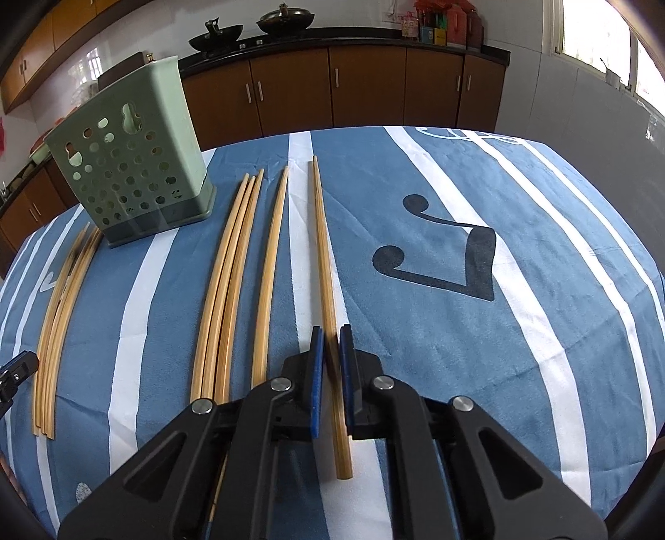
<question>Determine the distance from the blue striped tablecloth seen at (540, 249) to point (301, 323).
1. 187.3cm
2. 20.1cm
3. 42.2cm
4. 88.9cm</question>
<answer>2</answer>
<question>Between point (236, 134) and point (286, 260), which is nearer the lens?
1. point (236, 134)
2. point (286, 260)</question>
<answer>2</answer>
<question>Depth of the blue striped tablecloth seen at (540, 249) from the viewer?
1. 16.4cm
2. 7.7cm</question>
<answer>1</answer>
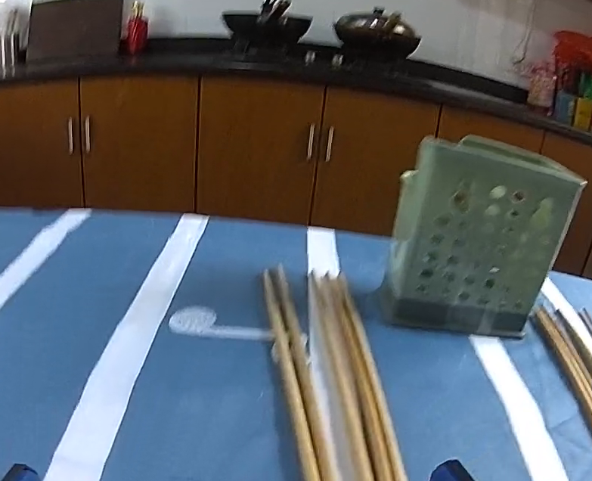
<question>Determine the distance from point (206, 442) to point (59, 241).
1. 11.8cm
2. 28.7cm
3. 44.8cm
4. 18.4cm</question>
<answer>2</answer>
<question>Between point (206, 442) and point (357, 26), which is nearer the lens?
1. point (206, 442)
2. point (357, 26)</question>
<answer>1</answer>
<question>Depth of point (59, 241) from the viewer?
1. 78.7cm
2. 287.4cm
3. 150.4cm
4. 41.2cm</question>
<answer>4</answer>
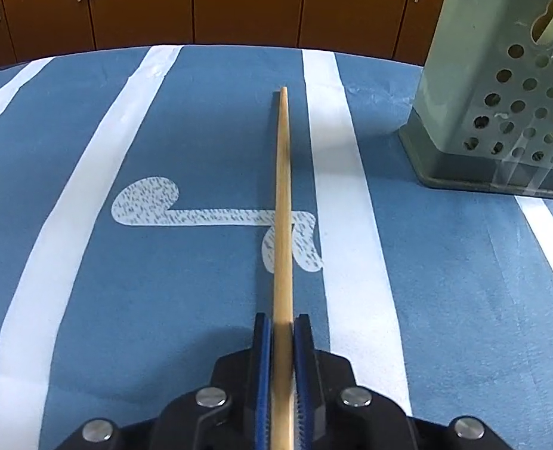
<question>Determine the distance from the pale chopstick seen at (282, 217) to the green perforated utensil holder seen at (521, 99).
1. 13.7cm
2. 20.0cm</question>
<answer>1</answer>
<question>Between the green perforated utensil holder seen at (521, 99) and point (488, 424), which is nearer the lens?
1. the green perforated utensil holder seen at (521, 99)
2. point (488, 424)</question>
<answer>2</answer>
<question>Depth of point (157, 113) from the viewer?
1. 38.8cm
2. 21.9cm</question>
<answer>2</answer>
